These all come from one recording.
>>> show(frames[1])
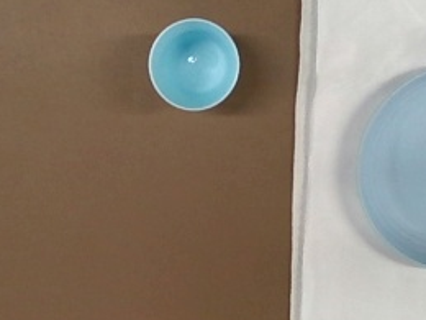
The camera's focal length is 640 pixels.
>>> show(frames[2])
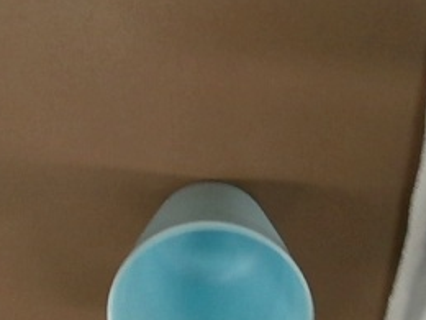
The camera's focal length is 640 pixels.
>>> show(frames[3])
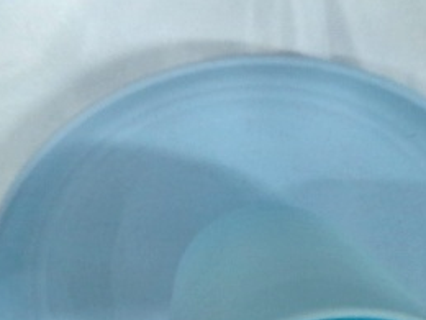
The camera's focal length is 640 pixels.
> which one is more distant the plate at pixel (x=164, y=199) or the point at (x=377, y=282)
plate at pixel (x=164, y=199)
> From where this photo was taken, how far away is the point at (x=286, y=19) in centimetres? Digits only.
20.4
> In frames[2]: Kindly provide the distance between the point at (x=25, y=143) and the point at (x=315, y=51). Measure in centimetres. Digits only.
14.5
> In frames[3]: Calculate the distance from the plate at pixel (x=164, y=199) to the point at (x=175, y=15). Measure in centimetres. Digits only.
6.2
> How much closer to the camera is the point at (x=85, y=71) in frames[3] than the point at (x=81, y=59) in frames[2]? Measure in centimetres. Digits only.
8.6
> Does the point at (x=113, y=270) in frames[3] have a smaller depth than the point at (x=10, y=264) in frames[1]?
yes
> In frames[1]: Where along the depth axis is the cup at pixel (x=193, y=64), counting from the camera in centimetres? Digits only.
59.1
